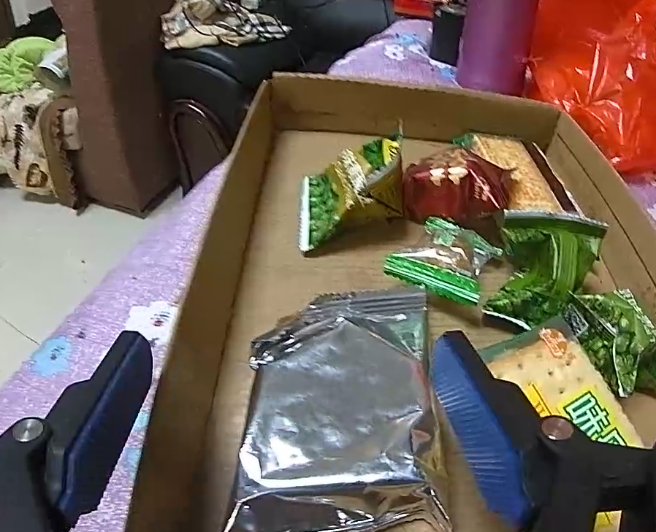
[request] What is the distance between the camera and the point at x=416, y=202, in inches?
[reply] 8.5 in.
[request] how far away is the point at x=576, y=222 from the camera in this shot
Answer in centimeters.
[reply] 17.9 cm.
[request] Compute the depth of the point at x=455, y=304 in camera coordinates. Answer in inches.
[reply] 7.4 in.
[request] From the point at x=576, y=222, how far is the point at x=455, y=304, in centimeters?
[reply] 6.7 cm.
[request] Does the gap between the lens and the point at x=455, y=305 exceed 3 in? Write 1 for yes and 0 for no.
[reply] 1
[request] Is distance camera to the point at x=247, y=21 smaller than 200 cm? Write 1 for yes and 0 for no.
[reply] 1
